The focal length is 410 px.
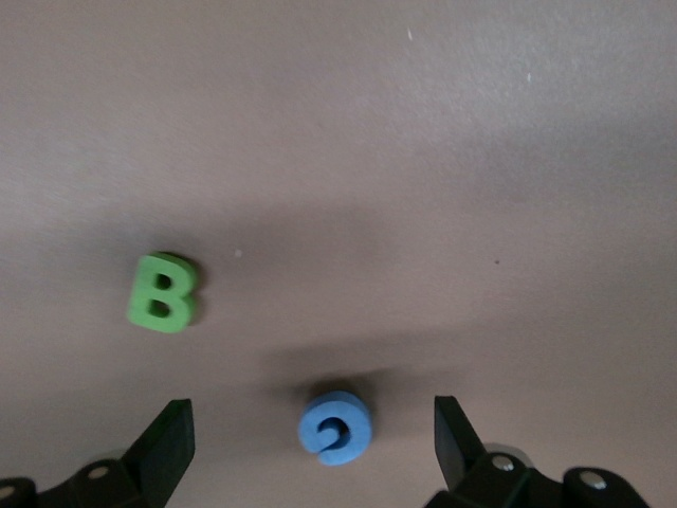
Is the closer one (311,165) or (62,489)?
(62,489)

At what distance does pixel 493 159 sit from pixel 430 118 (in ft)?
0.100

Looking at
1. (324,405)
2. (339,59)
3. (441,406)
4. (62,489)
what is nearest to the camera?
(62,489)

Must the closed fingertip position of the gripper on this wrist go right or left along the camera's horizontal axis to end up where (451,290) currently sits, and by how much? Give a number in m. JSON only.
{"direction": "right", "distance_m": 0.058}

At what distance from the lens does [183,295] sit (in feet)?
0.556

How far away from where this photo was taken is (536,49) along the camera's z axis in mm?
156

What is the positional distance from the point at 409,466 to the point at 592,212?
14.0 centimetres

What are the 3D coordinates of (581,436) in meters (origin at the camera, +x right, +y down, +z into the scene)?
(0.111, 0.084, 0.188)

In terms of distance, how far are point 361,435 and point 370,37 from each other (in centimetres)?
16.5

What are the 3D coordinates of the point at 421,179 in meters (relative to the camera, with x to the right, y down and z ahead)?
(0.033, -0.031, 0.166)

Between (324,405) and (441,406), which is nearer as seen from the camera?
(441,406)

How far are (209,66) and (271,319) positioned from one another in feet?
0.346

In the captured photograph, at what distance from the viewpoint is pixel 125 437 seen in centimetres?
19.1

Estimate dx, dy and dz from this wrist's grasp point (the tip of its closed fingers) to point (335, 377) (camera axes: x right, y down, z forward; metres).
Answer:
(0.009, -0.005, 0.020)

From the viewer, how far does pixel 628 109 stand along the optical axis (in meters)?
0.160

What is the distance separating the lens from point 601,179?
16.5 centimetres

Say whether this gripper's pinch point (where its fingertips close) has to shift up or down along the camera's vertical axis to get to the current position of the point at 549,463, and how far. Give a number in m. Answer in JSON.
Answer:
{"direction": "down", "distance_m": 0.038}

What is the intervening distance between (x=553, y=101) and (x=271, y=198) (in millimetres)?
119

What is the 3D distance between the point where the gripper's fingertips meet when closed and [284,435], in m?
0.038

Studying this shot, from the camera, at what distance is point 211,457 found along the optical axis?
19.2 cm

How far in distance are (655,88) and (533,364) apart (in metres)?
0.122

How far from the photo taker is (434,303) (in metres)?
0.176

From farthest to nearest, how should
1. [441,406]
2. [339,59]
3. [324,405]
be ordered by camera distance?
[324,405] > [339,59] > [441,406]

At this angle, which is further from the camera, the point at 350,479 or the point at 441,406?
the point at 350,479

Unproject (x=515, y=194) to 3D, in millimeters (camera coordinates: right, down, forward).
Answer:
(71, -25, 167)

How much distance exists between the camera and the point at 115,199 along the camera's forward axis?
16.9 centimetres

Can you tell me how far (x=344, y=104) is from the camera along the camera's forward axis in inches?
6.33
